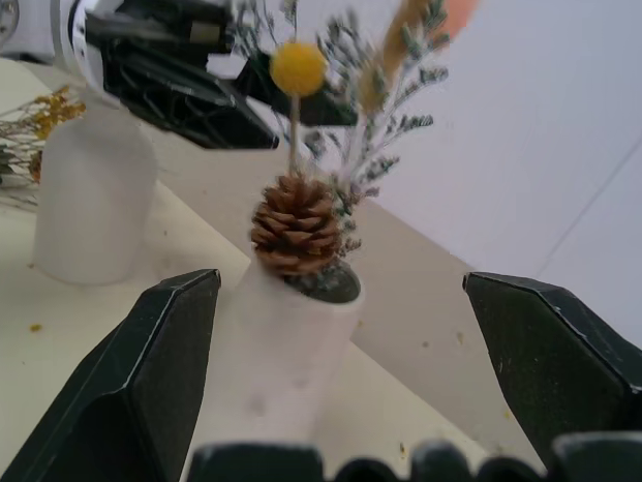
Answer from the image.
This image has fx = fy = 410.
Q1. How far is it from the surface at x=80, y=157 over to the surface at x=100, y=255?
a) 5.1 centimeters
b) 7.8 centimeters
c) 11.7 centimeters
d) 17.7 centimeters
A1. b

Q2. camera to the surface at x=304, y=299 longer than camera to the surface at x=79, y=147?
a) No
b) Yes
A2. a

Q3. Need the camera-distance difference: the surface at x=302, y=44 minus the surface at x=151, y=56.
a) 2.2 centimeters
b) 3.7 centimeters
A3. b

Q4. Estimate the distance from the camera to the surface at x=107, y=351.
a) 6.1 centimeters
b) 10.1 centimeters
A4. a

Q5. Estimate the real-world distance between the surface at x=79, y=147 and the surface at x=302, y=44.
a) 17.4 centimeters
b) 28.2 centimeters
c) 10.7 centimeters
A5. a

